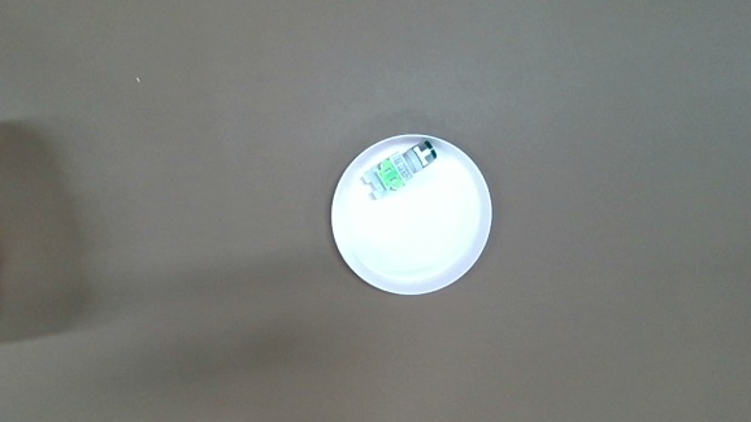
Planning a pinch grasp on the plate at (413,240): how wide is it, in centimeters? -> I'd estimate 18.7 cm.
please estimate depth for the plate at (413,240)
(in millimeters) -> 602 mm, roughly.
